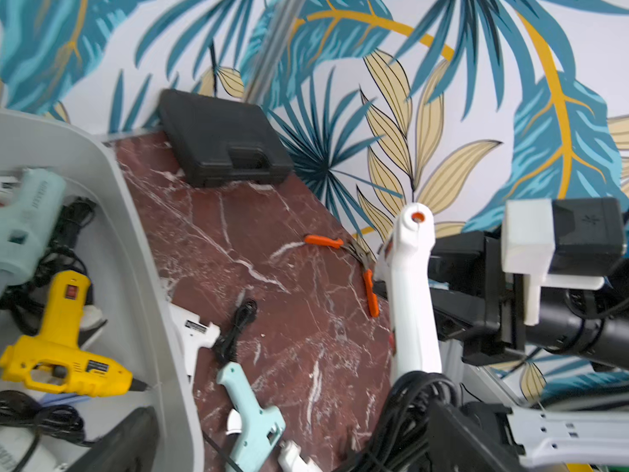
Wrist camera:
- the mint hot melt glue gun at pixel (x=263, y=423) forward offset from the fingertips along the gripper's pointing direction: 6.9 in.
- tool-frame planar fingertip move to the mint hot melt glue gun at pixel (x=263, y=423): 1.5 in left; 10.2 in down.
